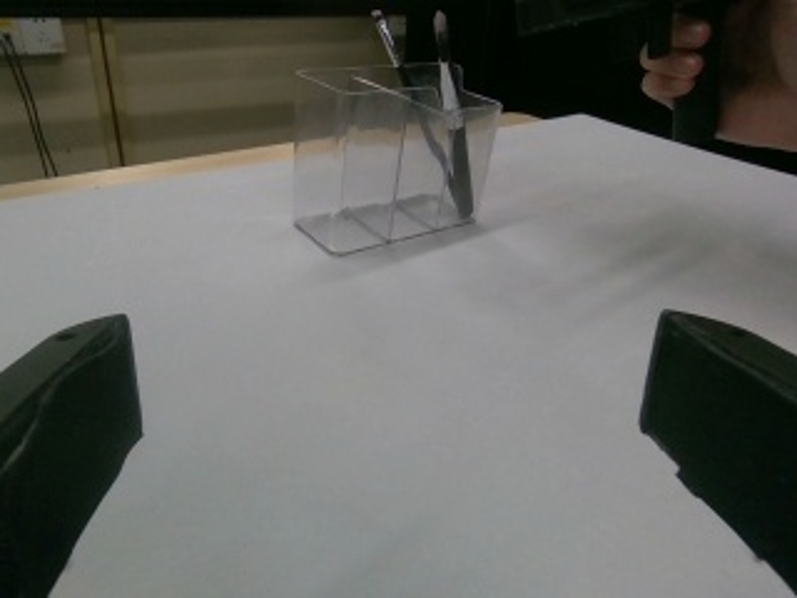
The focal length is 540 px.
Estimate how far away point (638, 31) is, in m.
0.322
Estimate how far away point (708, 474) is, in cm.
8.1
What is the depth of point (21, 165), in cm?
131.9
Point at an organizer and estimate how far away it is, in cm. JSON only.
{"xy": [394, 155], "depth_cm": 32.3}
